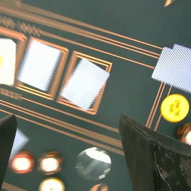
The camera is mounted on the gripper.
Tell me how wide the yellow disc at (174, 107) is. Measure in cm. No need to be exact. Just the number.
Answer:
5
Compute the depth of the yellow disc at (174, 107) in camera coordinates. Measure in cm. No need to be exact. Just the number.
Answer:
32
